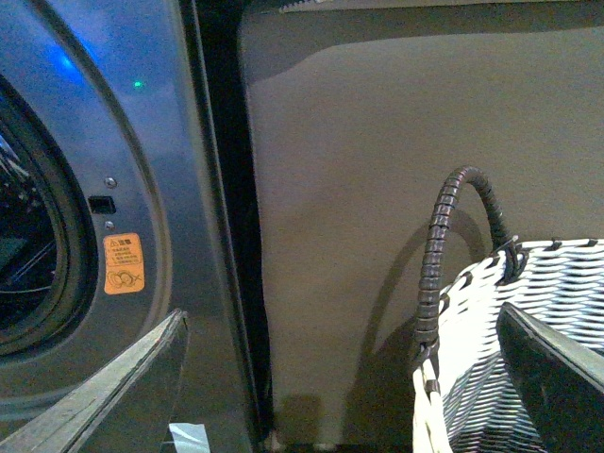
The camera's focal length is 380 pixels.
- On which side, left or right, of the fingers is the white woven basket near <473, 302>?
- Confirmed: right.
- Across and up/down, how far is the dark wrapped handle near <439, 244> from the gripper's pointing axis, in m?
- It's 0.066 m right and 0.039 m down in the gripper's frame.
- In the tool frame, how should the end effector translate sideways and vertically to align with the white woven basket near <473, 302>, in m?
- The sideways and vertical offset from the gripper's axis to the white woven basket near <473, 302> is 0.120 m right and 0.118 m down.
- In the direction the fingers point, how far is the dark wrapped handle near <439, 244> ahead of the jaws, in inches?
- 3.8 in ahead.
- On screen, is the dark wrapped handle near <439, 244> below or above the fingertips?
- The dark wrapped handle near <439, 244> appears above the fingertips in the picture.
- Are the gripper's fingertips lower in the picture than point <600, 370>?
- No.
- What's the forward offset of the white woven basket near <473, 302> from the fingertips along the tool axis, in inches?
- Roughly 5.6 in ahead of the tips.
